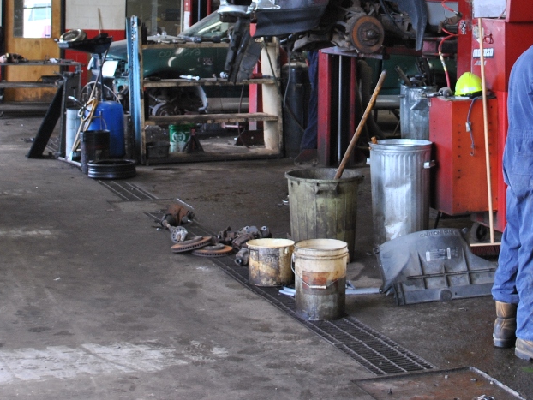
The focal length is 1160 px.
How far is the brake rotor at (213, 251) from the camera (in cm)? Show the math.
Edges: (192, 253), (233, 247)
Actual span ≈ 27.6 cm
Span in the image = √((233 - 192)² + (253 - 247)²) = 41 px
Distance = focal length · actual span / span in the image = 1160 · 27.6 / 41 = 780.9 cm
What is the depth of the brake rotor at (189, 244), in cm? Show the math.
Edges: (171, 250), (213, 237)
Actual span ≈ 29.8 cm
Span in the image = √((213 - 171)² + (250 - 237)²) = 44 px
Distance = focal length · actual span / span in the image = 1160 · 29.8 / 44 = 785.6 cm
